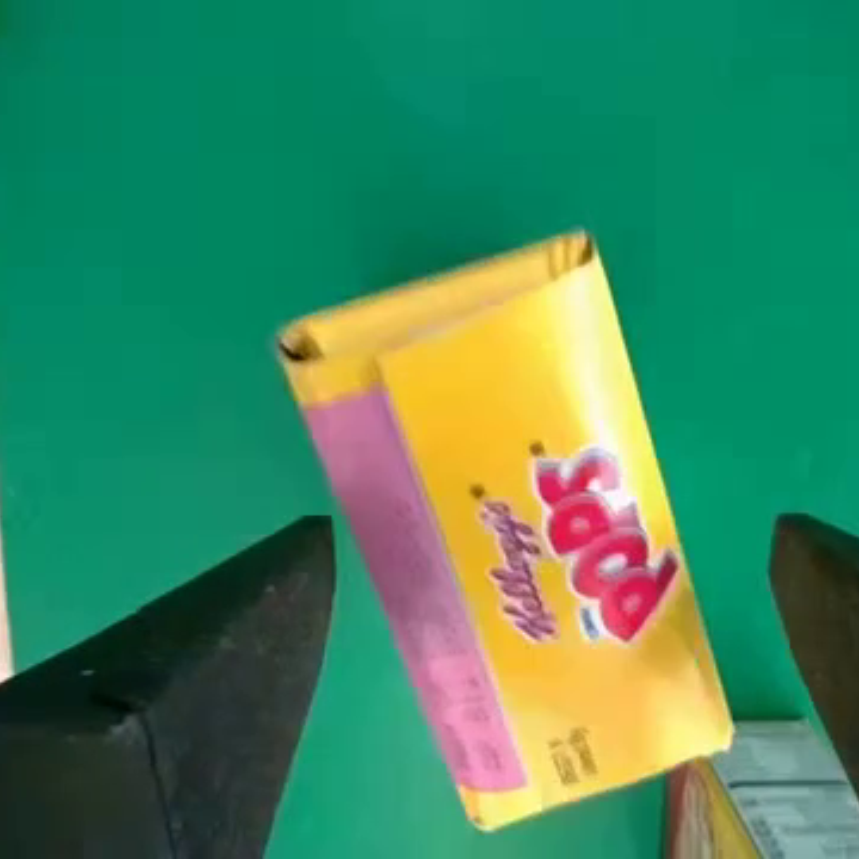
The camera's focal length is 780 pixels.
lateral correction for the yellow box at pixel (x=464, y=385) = left
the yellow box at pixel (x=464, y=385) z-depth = 0.10 meters
